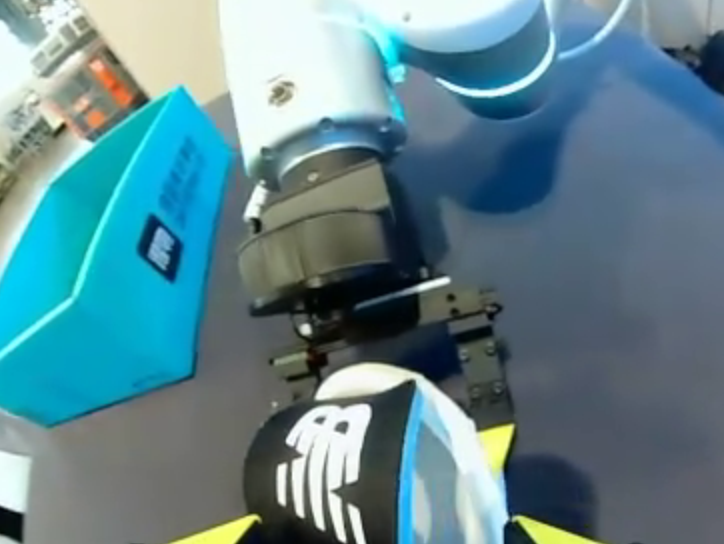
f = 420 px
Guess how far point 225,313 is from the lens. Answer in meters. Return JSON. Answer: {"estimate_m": 0.391}
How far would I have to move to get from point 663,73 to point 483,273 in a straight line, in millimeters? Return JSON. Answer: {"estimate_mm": 412}
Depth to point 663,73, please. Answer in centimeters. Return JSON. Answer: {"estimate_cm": 40.4}
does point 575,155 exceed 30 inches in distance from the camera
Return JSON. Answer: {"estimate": false}
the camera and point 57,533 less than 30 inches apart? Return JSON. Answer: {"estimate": true}
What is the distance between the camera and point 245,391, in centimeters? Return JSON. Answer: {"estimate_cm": 32.8}
